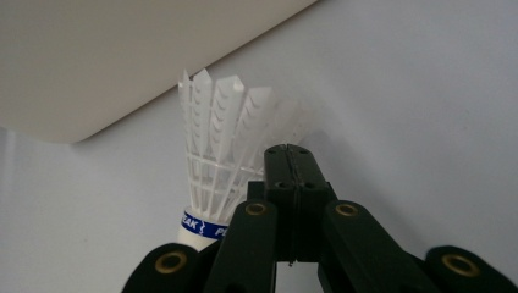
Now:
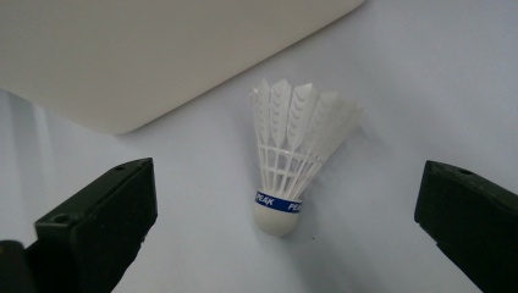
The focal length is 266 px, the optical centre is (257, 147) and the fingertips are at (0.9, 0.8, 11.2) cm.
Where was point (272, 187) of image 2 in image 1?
[198, 206]
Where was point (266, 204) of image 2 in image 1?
[190, 228]
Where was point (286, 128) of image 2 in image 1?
[208, 133]
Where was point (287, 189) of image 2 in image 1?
[216, 210]
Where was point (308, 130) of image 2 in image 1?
[235, 135]
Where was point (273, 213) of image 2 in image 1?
[195, 239]
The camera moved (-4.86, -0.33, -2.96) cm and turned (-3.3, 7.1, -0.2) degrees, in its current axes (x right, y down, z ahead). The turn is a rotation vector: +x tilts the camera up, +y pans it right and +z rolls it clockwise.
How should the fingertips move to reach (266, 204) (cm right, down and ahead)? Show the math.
In image 1: (190, 228)
Lens distortion: small
With the camera's turn undone = (190, 228) rotated by (3.3, -7.1, 0.2) degrees = (155, 214)
Shift in x = 155 - 266 = -111 px
Pixels from centre = 155 - 257 = -102 px
Depth = (focal length * move right - pixels from centre * move ahead) / shift = (266 * (-4.86) - (-102) * (-2.96)) / (-111) = (-1292.76 - 301.92) / (-111) = -1594.68 / (-111) = 14.4 cm
Right of the camera = (x - centre x) * depth / focal length = (266 - 257) * 14.4 / 266 = 0.5 cm
Down from the camera = (y - centre y) * depth / focal length = (204 - 147) * 14.4 / 266 = 3.1 cm
Offset = (right, down, depth) - fingertips = (0.5, 3.1, 14.4) - (0.9, 0.8, 11.2) = (-0.4, 2.3, 3.2) cm
Between the fingers? no
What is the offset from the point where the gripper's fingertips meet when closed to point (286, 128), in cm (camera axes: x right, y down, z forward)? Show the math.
In image 1: (208, 133)
Lens distortion: small
With the camera's turn undone = (208, 133) rotated by (3.3, -7.1, 0.2) degrees = (173, 117)
Shift in x = 173 - 286 = -113 px
Pixels from centre = 173 - 257 = -84 px
Depth = (focal length * move right - pixels from centre * move ahead) / shift = (266 * (-4.86) - (-84) * (-2.96)) / (-113) = (-1292.76 - 248.64) / (-113) = -1541.4 / (-113) = 13.6 cm
Right of the camera = (x - centre x) * depth / focal length = (286 - 257) * 13.6 / 266 = 1.5 cm
Down from the camera = (y - centre y) * depth / focal length = (128 - 147) * 13.6 / 266 = -1.0 cm
Offset = (right, down, depth) - fingertips = (1.5, -1.0, 13.6) - (0.9, 0.8, 11.2) = (0.6, -1.8, 2.4) cm
Between the fingers? no
